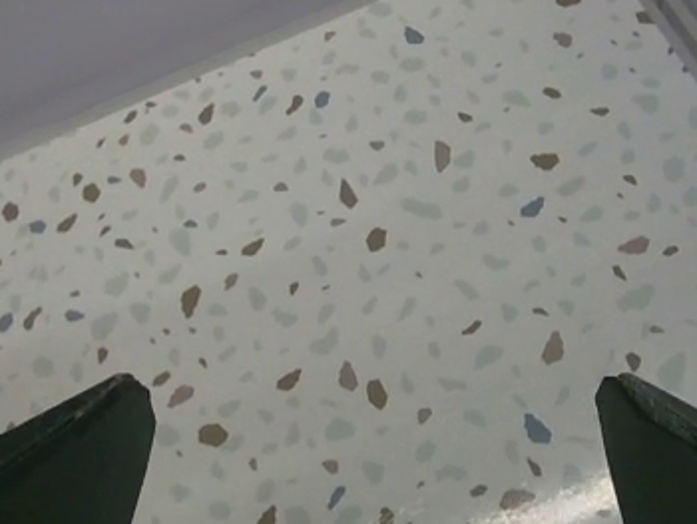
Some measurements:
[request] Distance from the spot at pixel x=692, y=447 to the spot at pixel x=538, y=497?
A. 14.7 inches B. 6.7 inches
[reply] A.
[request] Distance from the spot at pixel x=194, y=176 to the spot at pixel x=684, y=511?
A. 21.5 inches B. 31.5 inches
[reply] A.
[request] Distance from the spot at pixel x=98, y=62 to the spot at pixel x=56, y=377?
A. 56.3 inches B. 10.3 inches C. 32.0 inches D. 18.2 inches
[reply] B.
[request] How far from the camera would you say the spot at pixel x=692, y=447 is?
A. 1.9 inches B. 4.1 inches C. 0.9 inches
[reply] B.
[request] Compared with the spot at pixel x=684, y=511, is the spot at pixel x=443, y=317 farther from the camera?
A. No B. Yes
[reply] B.
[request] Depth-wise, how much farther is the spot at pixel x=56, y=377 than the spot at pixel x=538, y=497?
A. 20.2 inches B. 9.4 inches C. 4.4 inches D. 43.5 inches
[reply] C.
